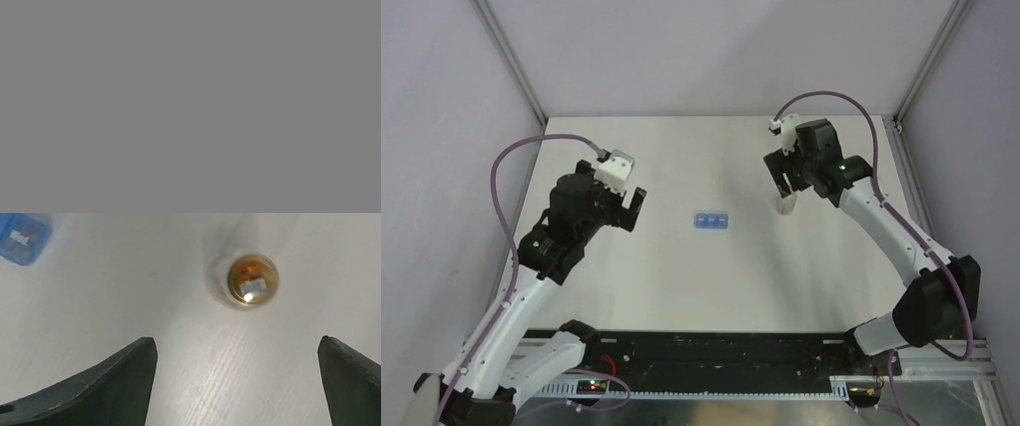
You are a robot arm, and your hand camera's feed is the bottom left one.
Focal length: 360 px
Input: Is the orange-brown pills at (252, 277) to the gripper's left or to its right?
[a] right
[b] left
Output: [a]
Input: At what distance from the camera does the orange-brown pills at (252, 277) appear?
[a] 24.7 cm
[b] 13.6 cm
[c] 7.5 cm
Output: [a]
